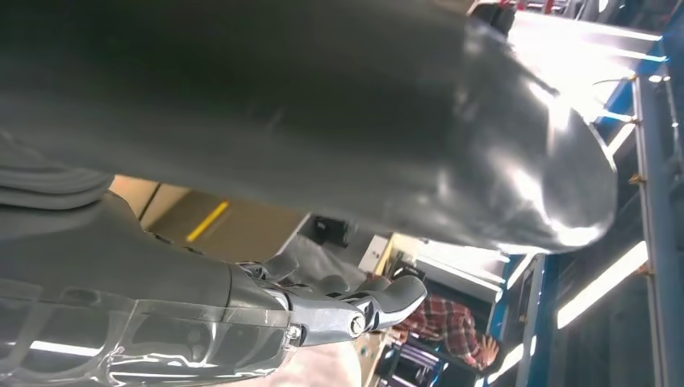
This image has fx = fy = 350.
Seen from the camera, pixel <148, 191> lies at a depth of 50 centimetres.
